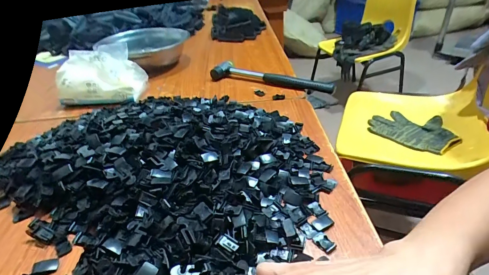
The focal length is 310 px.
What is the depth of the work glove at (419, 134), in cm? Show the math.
Opposite edges: (368, 120), (461, 139)
Real size ≈ 24.1 cm
Size in the image = √((461 - 368)² + (139 - 120)²) = 95 px
Distance from the camera = focal length × real size / size in the image = 310 × 24.1 / 95 = 78.6 cm
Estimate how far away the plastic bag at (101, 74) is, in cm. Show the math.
Opposite edges: (56, 86), (147, 74)
Real size ≈ 16.0 cm
Size in the image = √((147 - 56)² + (86 - 74)²) = 92 px
Distance from the camera = focal length × real size / size in the image = 310 × 16.0 / 92 = 53.9 cm
